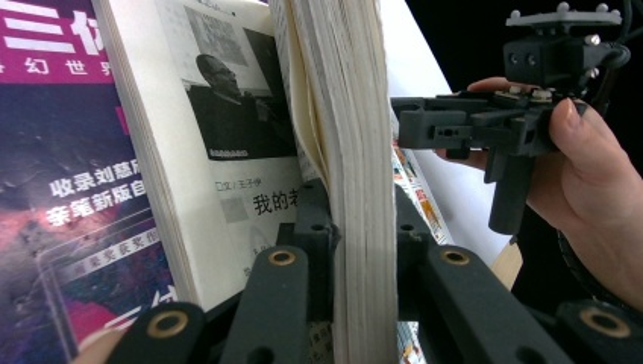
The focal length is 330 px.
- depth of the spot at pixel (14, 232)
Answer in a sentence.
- The depth of the spot at pixel (14, 232) is 74 mm.
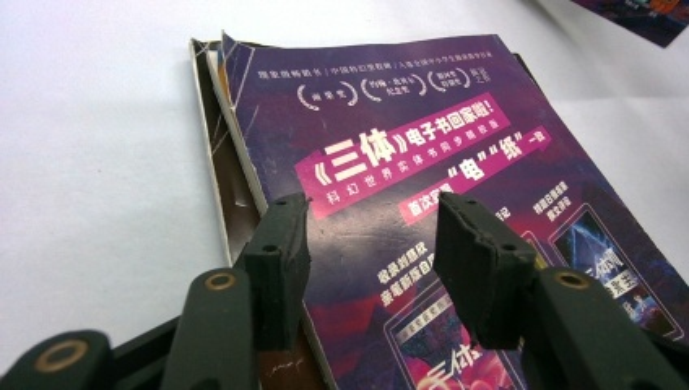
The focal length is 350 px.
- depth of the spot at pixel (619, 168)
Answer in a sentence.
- The depth of the spot at pixel (619, 168) is 232 mm.
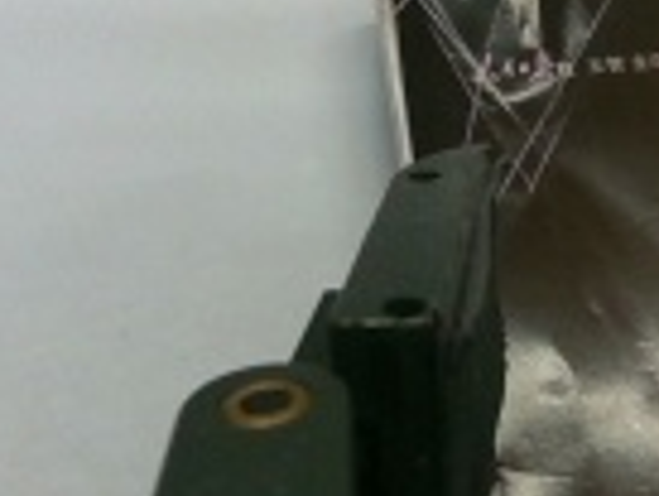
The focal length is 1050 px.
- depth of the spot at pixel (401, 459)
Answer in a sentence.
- The depth of the spot at pixel (401, 459) is 76 mm.
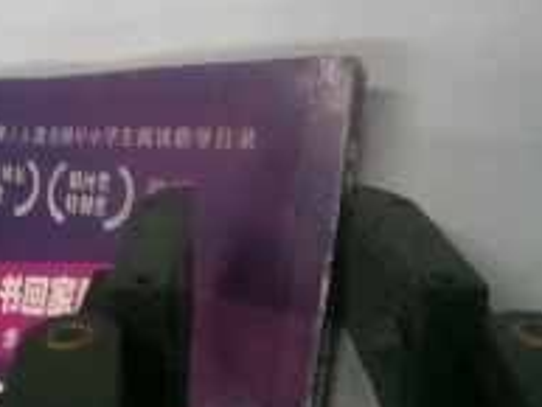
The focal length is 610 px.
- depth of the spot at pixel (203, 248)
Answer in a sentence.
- The depth of the spot at pixel (203, 248) is 112 mm.
